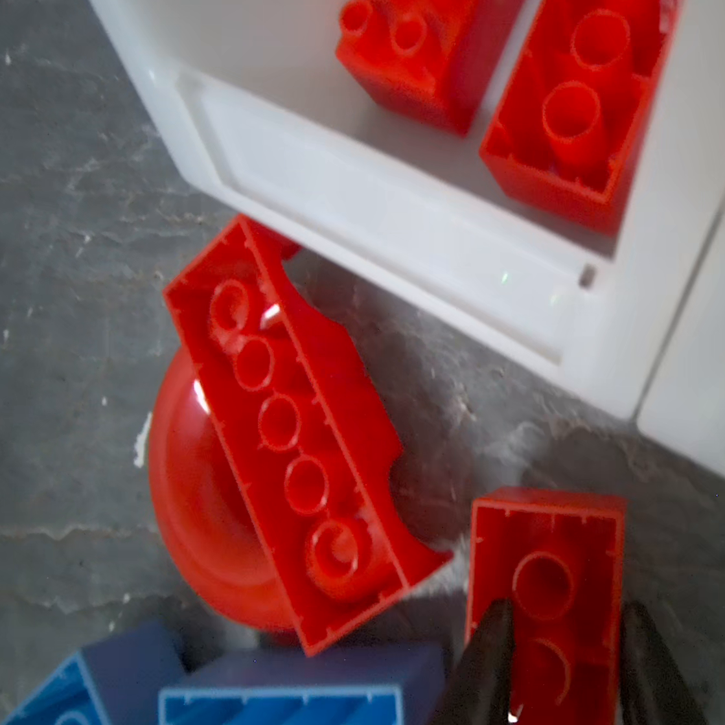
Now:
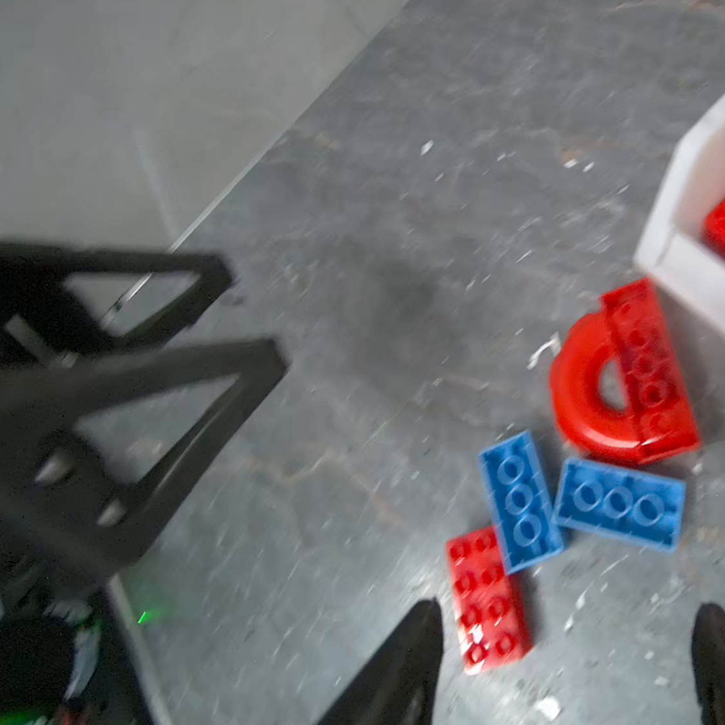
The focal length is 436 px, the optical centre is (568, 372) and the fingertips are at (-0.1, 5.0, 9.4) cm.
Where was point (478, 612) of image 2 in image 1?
out of view
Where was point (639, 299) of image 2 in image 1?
[246, 271]
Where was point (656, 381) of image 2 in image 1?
[310, 451]
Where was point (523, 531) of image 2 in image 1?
out of view
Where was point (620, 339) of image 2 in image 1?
[231, 373]
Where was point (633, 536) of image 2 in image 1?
out of view
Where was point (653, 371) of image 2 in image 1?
[299, 429]
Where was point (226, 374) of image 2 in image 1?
out of view
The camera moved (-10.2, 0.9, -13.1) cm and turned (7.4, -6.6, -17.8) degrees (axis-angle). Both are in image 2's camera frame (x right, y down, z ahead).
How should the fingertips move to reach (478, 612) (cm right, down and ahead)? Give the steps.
Match in image 1: out of view, so can't triangulate
Depth ≈ 22.9 cm
Right of the camera ≈ -4.7 cm
Down from the camera ≈ 11.8 cm
From the fingertips = (right, down, depth) - fingertips = (-4.7, 11.8, 22.9) - (-0.1, 5.0, 9.4) = (-4.6, 6.8, 13.5) cm
Between the fingers? no
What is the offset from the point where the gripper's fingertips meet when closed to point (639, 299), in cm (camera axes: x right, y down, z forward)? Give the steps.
Match in image 1: (246, 271)
Lens distortion: small
Without the rotation = (246, 271) rotated by (-7.4, 6.6, 17.8) degrees = (358, 256)
Disparity in x = 358 - 639 = -281 px
Pixels from centre = 358 - 568 = -210 px
Depth = (focal length * move right - pixels from centre * move ahead) / disparity = (436 * (-10.2) - (-210) * (-13.1)) / (-281) = (-4447.2 - 2751) / (-281) = -7198.2 / (-281) = 25.6 cm
Right of the camera ≈ 4.2 cm
Down from the camera ≈ -4.1 cm
From the fingertips = (right, down, depth) - fingertips = (4.2, -4.1, 25.6) - (-0.1, 5.0, 9.4) = (4.3, -9.1, 16.2) cm
Between the fingers? no
